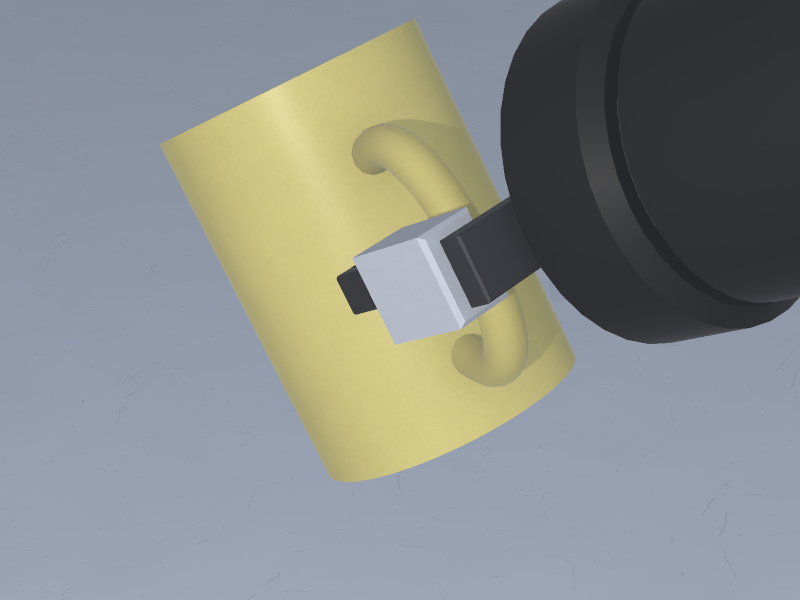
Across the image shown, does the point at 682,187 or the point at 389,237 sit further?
the point at 389,237

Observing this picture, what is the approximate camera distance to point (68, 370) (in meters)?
0.927

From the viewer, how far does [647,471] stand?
2.694 feet

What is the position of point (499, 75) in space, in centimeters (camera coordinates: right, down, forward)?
(9.6, -21.7, 150.5)

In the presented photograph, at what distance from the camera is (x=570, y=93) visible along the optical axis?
0.937 feet

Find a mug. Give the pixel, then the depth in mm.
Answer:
(328, 204), 357 mm

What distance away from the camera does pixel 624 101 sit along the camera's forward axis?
28.0 cm

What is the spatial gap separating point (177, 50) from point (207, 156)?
4.120ft

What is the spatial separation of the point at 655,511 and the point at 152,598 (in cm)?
25.4

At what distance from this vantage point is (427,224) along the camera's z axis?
30.8 cm

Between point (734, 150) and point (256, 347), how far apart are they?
0.711 metres

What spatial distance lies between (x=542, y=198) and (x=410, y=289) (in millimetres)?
32

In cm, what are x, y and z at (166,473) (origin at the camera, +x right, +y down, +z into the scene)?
(-12.2, 9.1, 81.8)

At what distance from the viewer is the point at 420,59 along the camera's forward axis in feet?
1.219

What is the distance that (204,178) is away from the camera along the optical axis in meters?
0.367

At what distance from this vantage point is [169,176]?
48.78 inches

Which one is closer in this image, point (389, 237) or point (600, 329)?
point (389, 237)

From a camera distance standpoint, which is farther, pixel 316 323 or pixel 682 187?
pixel 316 323
